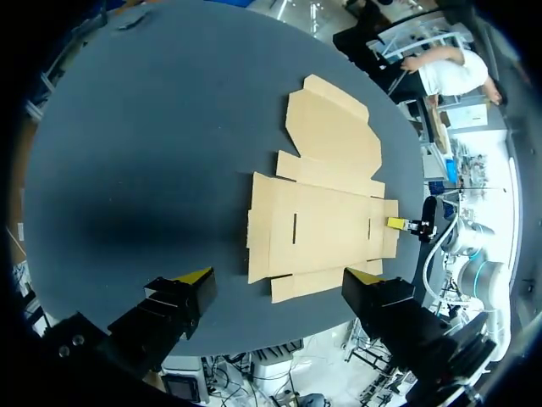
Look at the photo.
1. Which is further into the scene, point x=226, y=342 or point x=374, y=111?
Point x=374, y=111.
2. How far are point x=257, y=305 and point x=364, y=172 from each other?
32.9 centimeters.
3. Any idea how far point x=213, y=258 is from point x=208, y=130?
16.5 centimeters.
